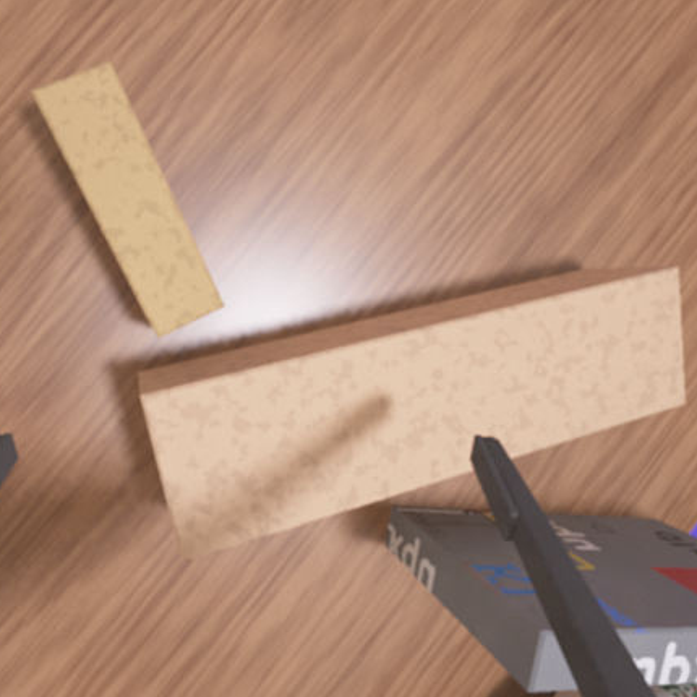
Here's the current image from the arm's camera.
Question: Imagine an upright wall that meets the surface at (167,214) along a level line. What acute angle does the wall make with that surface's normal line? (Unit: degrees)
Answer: 1°.

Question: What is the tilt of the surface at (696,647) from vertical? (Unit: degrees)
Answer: 90°.

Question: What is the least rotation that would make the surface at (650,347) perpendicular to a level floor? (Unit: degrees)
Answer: 90°.

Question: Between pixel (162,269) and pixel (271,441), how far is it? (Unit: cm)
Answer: 5 cm.

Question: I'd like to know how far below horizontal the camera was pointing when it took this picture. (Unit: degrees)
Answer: 68°.

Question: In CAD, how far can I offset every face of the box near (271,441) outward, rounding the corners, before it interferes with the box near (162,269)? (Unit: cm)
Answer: 1 cm.

